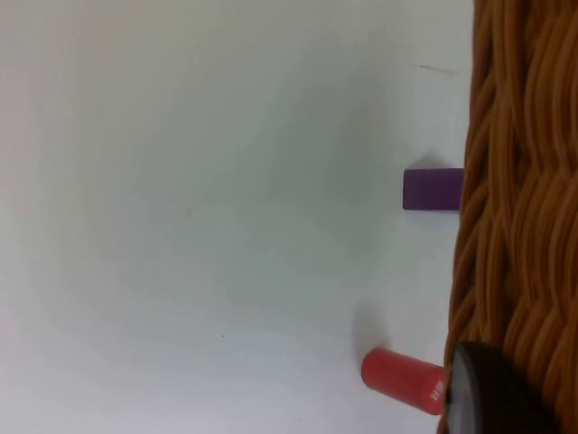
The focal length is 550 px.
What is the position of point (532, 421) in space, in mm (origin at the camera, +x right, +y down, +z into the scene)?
(45, 37, 105)

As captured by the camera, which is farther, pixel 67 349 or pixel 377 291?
pixel 377 291

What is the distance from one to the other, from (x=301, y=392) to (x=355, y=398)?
0.139 ft

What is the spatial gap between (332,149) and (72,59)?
16.9 cm

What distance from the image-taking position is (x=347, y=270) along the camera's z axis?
14.93 inches

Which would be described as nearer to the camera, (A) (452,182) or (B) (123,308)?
(B) (123,308)

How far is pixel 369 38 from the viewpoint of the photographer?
0.394 meters

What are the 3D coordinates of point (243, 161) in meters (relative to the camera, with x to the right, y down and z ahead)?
(-0.031, -0.041, 0.347)

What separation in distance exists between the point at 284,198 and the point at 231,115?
0.205 ft

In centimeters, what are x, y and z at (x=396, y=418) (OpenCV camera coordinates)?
(7.3, 13.4, 39.3)

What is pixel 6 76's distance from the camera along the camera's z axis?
28.9 cm

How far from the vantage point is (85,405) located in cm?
30.1

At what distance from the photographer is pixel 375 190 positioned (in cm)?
39.2

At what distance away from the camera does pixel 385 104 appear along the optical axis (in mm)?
398

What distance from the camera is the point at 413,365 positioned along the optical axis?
13.76 inches

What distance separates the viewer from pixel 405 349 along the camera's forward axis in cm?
39.8

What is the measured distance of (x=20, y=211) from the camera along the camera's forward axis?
0.290 metres

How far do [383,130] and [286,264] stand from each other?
0.122 meters

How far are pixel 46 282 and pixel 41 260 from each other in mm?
12
